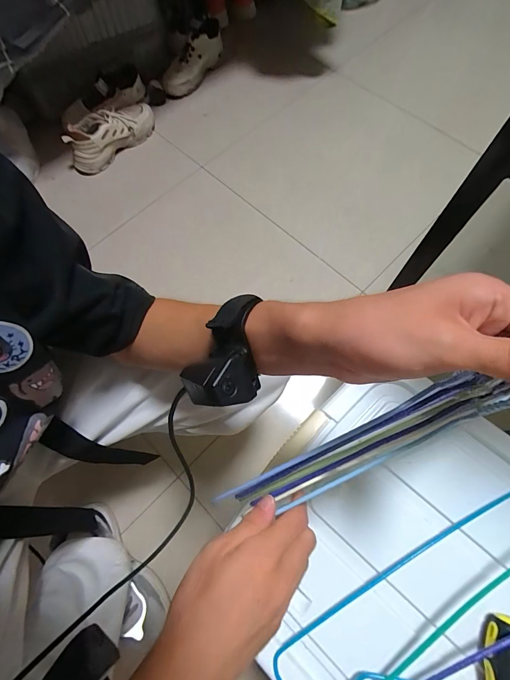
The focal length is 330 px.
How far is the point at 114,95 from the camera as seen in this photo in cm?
100.6

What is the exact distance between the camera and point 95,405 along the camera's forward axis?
1.350 feet

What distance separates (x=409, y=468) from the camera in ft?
1.301

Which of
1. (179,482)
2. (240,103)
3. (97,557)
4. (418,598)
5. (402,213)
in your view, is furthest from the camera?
(240,103)

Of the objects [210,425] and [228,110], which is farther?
[228,110]

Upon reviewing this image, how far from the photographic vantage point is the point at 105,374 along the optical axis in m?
0.406

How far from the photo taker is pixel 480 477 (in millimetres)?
392

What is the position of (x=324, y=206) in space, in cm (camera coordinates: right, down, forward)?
(20.8, -39.9, 99.2)

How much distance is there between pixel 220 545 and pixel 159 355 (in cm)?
16.7

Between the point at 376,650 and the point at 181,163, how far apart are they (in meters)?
1.148

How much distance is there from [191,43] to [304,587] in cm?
142.0

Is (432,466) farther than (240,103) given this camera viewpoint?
No

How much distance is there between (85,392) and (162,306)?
17.0 cm

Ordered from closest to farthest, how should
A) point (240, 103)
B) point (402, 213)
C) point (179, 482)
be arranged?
point (179, 482)
point (402, 213)
point (240, 103)

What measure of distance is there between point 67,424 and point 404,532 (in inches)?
16.45

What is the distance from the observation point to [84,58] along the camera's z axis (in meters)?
0.950

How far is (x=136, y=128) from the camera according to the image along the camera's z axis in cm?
100.3

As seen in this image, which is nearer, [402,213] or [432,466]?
[432,466]

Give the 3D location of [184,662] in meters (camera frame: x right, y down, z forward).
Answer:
(-0.044, 0.201, 0.208)

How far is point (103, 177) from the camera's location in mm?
1002

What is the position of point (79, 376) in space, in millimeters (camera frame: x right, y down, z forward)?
(-214, 45, 405)

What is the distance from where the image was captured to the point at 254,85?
3.546 ft

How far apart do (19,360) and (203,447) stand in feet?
1.636
